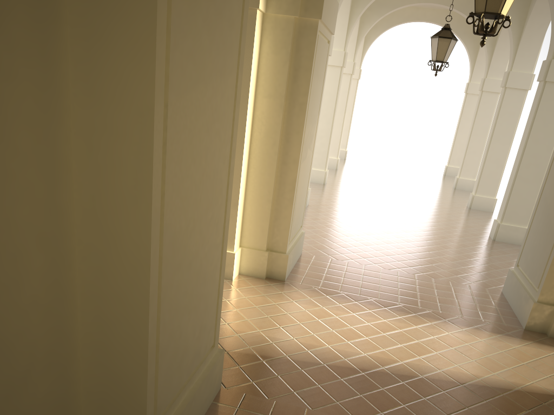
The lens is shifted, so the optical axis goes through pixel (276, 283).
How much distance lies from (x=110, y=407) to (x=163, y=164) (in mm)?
1568

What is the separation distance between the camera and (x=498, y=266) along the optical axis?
943 cm

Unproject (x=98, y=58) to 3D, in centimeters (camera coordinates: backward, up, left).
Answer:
(-225, 107, 85)

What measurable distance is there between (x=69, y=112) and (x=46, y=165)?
31 centimetres

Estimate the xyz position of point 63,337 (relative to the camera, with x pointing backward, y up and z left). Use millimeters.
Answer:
(-2702, -311, 1217)

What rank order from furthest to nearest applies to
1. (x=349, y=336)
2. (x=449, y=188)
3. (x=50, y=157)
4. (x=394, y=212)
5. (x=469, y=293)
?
(x=449, y=188), (x=394, y=212), (x=469, y=293), (x=349, y=336), (x=50, y=157)

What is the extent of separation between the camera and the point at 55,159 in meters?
2.34

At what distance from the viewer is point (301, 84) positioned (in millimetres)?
6302

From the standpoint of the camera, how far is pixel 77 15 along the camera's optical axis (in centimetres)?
220

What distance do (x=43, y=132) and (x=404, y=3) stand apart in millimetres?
18040

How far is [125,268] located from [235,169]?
13.6 ft

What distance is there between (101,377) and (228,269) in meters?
4.14

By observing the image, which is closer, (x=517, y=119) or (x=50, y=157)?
(x=50, y=157)

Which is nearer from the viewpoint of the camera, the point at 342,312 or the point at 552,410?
the point at 552,410

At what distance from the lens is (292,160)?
667 centimetres

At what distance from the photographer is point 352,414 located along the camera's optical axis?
442cm

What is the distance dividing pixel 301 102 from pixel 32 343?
16.6ft

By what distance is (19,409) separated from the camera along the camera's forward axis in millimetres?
2443

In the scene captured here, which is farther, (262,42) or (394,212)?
(394,212)

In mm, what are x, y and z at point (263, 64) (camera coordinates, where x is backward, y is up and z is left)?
(-6227, 2881, 174)

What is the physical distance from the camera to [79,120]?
7.81 ft

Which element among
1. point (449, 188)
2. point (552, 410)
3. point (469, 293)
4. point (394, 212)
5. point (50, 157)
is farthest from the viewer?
point (449, 188)

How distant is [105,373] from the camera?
9.57 feet
